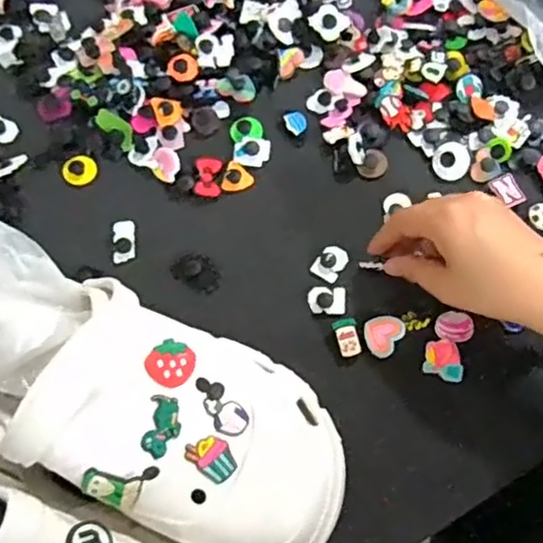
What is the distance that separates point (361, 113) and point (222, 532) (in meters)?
0.32

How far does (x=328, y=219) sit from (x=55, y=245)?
0.19m

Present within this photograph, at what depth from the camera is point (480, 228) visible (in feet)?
1.10

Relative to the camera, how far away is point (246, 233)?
1.481ft

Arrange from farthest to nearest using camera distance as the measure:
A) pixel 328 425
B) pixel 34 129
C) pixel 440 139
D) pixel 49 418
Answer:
pixel 34 129
pixel 440 139
pixel 328 425
pixel 49 418

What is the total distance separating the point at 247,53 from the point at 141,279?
19.9 centimetres

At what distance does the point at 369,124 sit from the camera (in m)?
0.46

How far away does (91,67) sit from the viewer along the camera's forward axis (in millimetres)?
511

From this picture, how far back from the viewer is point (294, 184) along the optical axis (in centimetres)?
46.0

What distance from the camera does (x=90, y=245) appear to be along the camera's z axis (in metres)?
0.46

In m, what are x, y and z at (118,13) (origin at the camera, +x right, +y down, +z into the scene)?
(-0.117, -0.209, 0.530)

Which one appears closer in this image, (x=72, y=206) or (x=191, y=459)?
(x=191, y=459)

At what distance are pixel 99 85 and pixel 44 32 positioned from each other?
7.7cm

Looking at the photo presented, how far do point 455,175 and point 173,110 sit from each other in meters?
0.22

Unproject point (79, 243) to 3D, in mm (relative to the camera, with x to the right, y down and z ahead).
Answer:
(-131, -18, 459)

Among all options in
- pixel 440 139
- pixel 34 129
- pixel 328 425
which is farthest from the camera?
pixel 34 129

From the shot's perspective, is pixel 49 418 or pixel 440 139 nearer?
pixel 49 418

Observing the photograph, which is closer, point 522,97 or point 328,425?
point 328,425

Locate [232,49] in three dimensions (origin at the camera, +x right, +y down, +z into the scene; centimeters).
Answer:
(-2.5, -17.4, 49.3)

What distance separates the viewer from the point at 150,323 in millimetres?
346

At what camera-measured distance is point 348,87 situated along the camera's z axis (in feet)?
1.55

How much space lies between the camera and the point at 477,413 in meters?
0.37

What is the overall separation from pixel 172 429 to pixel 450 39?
370mm
